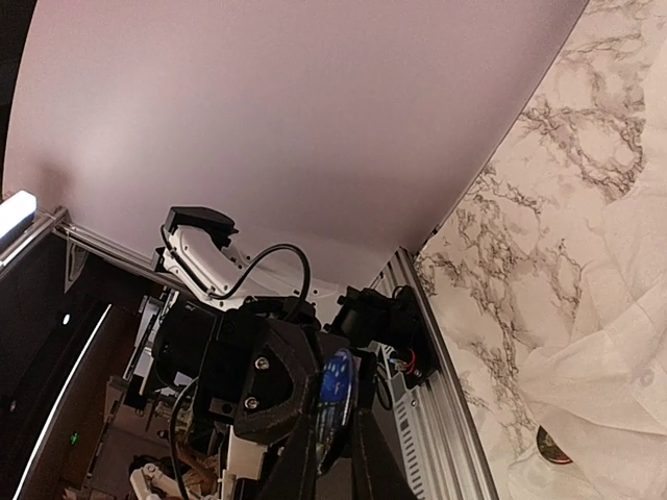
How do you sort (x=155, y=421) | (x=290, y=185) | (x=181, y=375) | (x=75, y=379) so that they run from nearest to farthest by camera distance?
(x=181, y=375)
(x=290, y=185)
(x=155, y=421)
(x=75, y=379)

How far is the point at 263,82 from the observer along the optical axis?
564 mm

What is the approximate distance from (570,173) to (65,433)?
501.6 centimetres

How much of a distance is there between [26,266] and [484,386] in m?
4.291

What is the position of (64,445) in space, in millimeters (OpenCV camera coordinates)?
(-3152, 2388, 3079)

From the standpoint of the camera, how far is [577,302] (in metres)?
0.317

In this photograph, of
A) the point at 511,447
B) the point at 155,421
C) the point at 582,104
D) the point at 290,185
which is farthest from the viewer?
the point at 155,421

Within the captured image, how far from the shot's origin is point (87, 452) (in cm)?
315.2

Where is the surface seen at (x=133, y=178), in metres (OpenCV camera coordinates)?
(-0.382, -0.137, 0.641)

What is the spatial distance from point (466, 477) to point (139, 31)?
832mm

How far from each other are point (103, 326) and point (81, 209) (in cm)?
418.0

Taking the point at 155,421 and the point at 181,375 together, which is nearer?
the point at 181,375

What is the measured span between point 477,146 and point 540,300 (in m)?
0.364

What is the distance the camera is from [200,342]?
9.97 inches

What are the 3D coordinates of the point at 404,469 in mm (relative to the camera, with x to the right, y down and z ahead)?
(114, 318, 440)

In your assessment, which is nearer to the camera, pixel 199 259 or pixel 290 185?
pixel 199 259

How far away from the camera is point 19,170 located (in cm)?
60.5

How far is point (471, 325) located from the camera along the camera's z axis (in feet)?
1.521

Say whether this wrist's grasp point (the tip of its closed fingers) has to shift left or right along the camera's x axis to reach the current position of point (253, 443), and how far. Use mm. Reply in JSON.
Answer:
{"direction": "left", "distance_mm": 43}

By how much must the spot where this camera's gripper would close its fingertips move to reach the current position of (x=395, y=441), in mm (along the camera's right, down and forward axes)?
(106, 244, 395)

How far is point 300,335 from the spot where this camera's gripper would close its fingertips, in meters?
0.079

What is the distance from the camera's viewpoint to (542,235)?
0.402 m

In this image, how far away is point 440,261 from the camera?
0.599 meters

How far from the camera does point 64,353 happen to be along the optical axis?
11.716ft

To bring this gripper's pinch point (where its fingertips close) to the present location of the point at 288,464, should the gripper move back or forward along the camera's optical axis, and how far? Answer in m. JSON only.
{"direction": "back", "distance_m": 0.025}

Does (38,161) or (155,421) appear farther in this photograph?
(155,421)

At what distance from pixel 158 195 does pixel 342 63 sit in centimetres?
43.1
